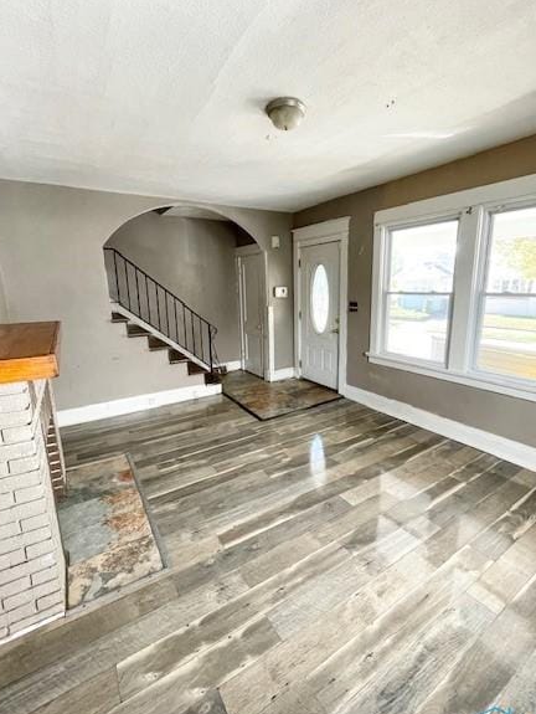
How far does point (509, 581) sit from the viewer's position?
1687 mm

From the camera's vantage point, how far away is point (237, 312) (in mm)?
5939

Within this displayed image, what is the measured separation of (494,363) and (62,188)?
4.54 m

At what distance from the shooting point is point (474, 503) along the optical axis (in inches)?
89.7

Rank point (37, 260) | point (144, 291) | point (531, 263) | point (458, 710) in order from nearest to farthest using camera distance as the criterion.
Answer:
point (458, 710) < point (531, 263) < point (37, 260) < point (144, 291)

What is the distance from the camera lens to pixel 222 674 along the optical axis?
4.41ft

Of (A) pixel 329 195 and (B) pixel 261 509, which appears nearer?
(B) pixel 261 509

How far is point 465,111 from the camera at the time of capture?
1943 mm

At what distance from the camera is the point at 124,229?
490 centimetres

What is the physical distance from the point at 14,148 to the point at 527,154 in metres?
3.83

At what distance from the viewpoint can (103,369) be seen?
3.90m

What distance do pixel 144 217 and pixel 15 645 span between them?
194 inches

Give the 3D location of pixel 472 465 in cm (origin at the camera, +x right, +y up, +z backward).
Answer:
(175, -92, -274)

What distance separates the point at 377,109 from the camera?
1936 millimetres

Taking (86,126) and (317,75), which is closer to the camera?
(317,75)

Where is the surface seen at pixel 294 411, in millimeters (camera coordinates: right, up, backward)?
(335, -663, -3982)

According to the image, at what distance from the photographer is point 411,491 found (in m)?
2.44

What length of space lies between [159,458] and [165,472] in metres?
0.26

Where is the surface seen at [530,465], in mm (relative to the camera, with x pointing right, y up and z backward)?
(2175, -891, -2638)

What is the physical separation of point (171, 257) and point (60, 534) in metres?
4.25

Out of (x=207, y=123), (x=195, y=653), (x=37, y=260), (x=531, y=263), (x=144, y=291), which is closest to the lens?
(x=195, y=653)

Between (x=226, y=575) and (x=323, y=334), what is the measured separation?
343cm

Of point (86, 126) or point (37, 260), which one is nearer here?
point (86, 126)
